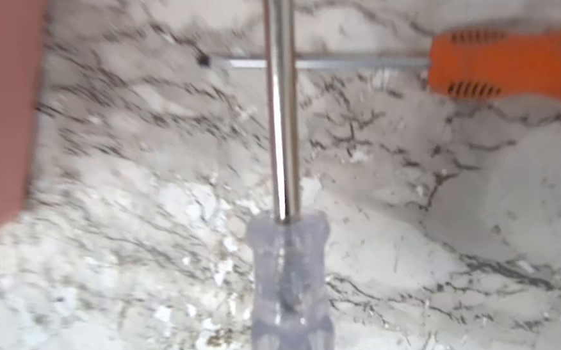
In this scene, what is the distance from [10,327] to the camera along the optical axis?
16.5 centimetres

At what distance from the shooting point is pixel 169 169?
147 mm

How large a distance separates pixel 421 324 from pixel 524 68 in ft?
0.270

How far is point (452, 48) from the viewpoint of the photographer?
0.390 ft

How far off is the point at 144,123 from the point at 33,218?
0.054 m

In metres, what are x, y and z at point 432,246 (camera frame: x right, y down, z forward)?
(0.050, 0.022, 0.141)

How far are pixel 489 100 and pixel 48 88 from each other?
144 millimetres

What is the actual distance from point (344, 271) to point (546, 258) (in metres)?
0.065

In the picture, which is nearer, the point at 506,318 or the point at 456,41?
the point at 456,41

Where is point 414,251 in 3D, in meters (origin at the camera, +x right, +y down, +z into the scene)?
(0.045, 0.023, 0.142)

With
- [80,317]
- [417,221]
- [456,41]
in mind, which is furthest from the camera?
[80,317]

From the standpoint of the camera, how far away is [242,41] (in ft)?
0.447

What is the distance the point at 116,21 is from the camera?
140 millimetres

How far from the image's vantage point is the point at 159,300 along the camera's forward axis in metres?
0.156

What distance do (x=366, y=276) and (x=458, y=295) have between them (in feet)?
0.100

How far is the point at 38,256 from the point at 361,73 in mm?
129

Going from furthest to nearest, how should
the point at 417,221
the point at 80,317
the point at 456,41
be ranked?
the point at 80,317
the point at 417,221
the point at 456,41

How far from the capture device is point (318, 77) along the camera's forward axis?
13.6cm

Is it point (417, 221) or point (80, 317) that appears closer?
point (417, 221)

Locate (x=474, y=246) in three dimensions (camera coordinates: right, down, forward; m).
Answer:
(0.063, 0.021, 0.140)

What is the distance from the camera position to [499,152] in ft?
0.439

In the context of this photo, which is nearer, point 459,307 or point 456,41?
point 456,41

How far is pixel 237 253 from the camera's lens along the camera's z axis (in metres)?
0.149
